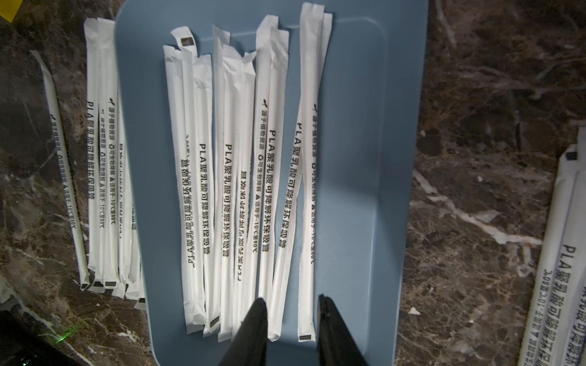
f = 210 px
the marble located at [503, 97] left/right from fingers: 13.1 cm to the right
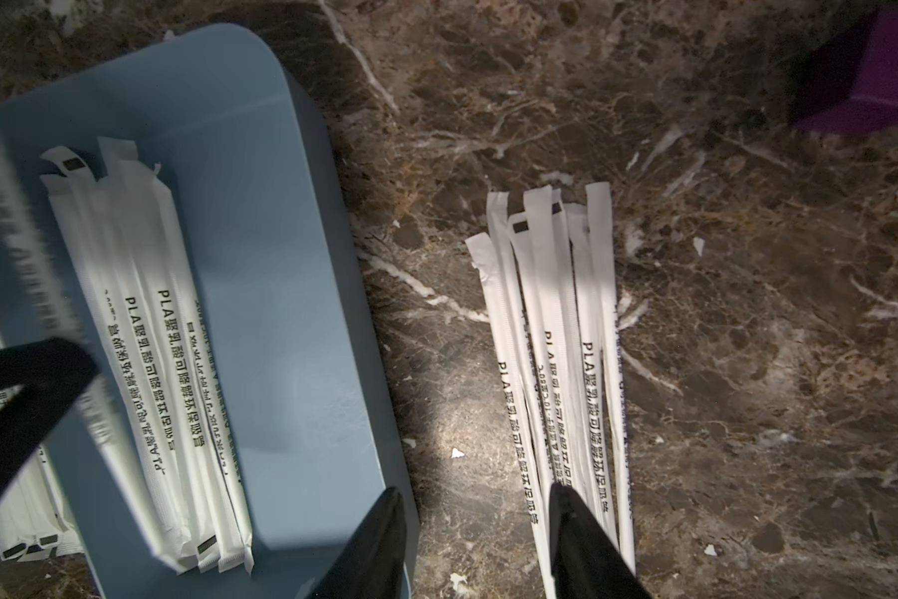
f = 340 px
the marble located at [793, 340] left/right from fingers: 15.5 cm to the right
